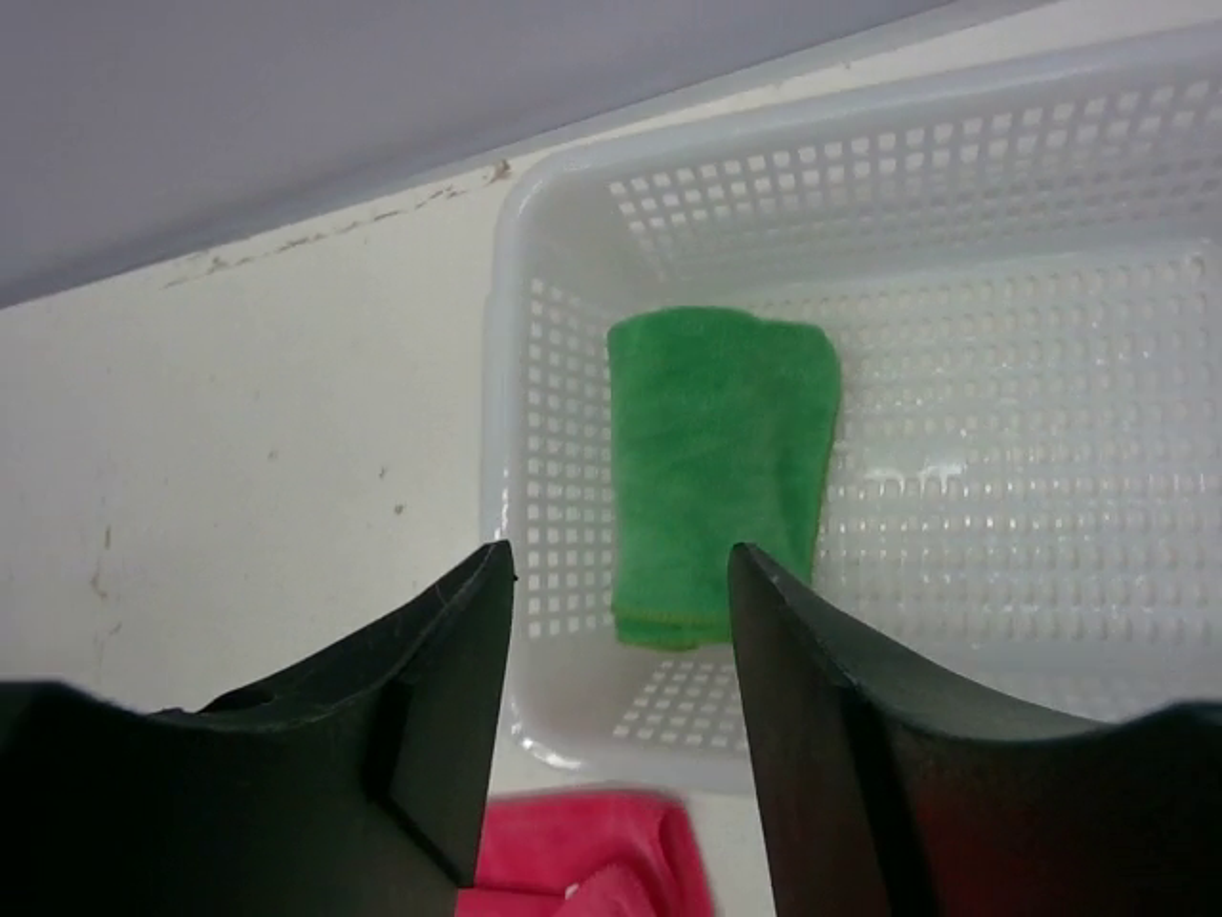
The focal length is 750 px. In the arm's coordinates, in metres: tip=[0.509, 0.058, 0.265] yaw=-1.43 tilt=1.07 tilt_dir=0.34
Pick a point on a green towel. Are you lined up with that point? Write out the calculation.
Green towel: pixel (722, 392)
Spot straight below the gripper: (792, 577)
Gap right in the image ≈ -0.019 m
Gap up in the image ≈ 0.080 m
Image right, in the arm's axes = (cos(yaw), sin(yaw)) = (cos(-1.43), sin(-1.43)) = (0.140, -0.990)
Image up, in the arm's axes = (-sin(yaw), cos(yaw)) = (0.990, 0.140)
Move = gap right × image right + gap up × image up = -0.019 × (0.140, -0.990) + 0.080 × (0.990, 0.140) = (0.077, 0.030) m
New position = tip + move = (0.509, 0.058) + (0.077, 0.030) = (0.586, 0.088) m
Length of the move = √(0.077² + 0.030²) = 0.083 m
Lined up (within 0.02 m)? 0.083 ≥ 0.02, so no
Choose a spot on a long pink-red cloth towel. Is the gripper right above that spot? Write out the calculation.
Long pink-red cloth towel: pixel (566, 854)
Spot straight below the gripper: (792, 577)
Gap right in the image ≈ -0.124 m
Gap up in the image ≈ -0.147 m
Image right, in the arm's axes = (cos(yaw), sin(yaw)) = (cos(-1.43), sin(-1.43)) = (0.140, -0.990)
Image up, in the arm's axes = (-sin(yaw), cos(yaw)) = (0.990, 0.140)
Move = gap right × image right + gap up × image up = -0.124 × (0.140, -0.990) + (-0.147) × (0.990, 0.140) = (-0.163, 0.102) m
New position = tip + move = (0.509, 0.058) + (-0.163, 0.102) = (0.346, 0.160) m
Length of the move = √((-0.163)² + 0.102²) = 0.192 m
Lined up (within 0.02 m)? 0.192 ≥ 0.02, so no
